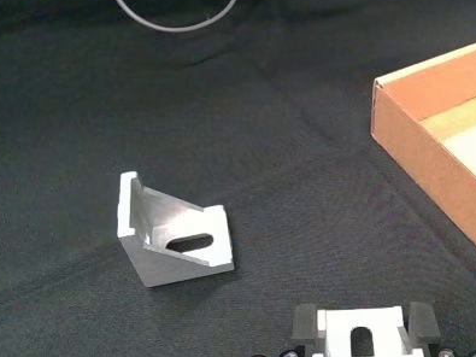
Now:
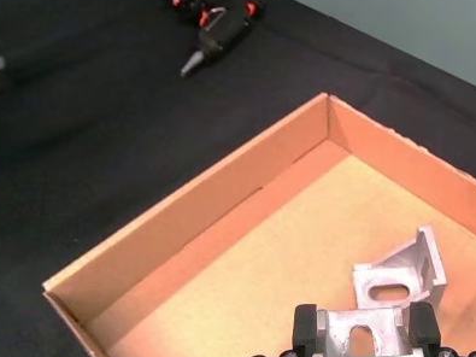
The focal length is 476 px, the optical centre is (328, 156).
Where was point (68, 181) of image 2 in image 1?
[349, 41]
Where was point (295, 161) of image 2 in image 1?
out of view
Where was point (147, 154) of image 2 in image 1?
[418, 35]
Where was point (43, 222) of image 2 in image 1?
[333, 64]
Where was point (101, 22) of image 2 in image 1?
out of view
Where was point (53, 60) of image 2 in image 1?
out of view
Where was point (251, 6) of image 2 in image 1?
out of view
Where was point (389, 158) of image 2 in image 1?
out of view
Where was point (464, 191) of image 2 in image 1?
out of view
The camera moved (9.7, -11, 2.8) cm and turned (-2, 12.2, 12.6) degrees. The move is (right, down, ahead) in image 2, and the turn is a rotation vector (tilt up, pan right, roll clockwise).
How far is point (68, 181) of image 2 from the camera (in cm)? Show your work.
In image 1: (349, 41)
Lens distortion: small
Corrected for the turn = (349, 41) rotated by (2, -12.2, -12.6) degrees = (219, 30)
Disparity in x = 219 - 68 = 151 px
Pixels from centre = 219 - 328 = -109 px
Depth = (focal length * move right - pixels from centre * move ahead) / disparity = (476 * 9.7 - (-109) * 2.8) / 151 = (4617.2 - (-305.2)) / 151 = 4922.4 / 151 = 32.6 cm
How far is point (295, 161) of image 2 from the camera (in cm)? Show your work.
In image 1: out of view, so can't triangulate
Depth ≈ 33.4 cm
